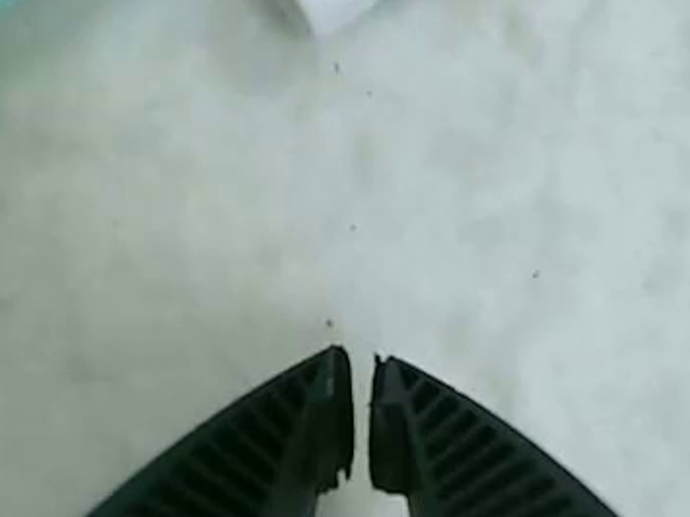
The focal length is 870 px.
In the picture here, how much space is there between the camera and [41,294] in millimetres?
141

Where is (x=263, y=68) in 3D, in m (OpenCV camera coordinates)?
(-0.013, -0.031, 0.143)

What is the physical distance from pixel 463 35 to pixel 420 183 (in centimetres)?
2.5

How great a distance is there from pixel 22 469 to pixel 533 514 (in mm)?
83

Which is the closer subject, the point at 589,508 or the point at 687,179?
the point at 589,508

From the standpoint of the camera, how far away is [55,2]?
5.75 inches

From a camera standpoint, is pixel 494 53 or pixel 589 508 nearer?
pixel 589 508

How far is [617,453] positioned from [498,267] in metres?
0.03

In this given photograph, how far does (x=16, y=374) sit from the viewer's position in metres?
0.14

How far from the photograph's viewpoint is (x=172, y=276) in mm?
140

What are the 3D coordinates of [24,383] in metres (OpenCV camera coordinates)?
(-0.049, 0.019, 0.140)

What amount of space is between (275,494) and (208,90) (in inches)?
2.77

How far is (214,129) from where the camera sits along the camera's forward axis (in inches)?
5.61

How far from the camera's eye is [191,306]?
0.458ft

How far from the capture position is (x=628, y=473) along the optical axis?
5.23 inches

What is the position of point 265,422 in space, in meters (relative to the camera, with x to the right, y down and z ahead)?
(-0.010, 0.021, 0.112)

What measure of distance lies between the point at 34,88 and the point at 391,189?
60 mm

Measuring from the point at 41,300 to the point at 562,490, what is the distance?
8.6cm

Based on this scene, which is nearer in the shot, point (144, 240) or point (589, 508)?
point (589, 508)

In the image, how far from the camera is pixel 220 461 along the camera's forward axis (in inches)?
4.13

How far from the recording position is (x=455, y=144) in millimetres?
140
